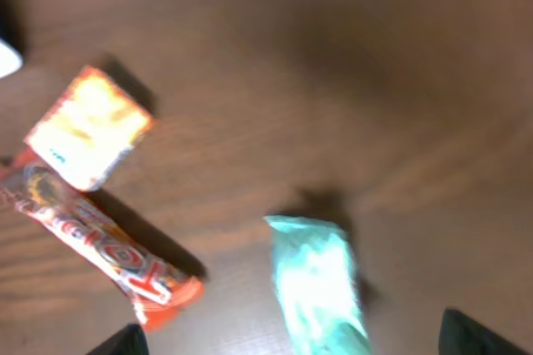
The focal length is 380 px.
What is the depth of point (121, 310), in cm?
29.1
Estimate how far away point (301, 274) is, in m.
0.24
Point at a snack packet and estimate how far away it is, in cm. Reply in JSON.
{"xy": [159, 289], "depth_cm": 25.5}
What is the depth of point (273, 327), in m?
0.29
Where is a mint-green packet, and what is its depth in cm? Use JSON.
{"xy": [313, 260], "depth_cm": 24.2}
